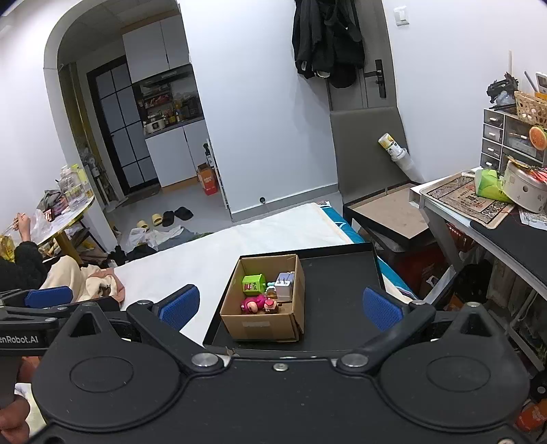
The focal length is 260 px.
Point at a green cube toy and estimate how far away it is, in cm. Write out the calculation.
Position in the image: (253, 283)
Edges: (242, 286), (265, 283)
Apparent size = sqrt((265 - 242)^2 + (286 - 283)^2) = 23 px
Real size ≈ 6.0 cm
Distance = focal length * real size / apparent size = 260 * 6.0 / 23 = 67.8 cm
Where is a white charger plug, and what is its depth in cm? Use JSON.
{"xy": [284, 286], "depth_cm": 59.4}
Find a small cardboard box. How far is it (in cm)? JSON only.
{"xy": [263, 328], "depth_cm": 48.6}
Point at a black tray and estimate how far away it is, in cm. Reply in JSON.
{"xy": [338, 290], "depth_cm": 62.0}
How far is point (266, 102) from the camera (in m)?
1.638
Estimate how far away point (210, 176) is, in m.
2.470
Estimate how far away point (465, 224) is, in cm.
39.2
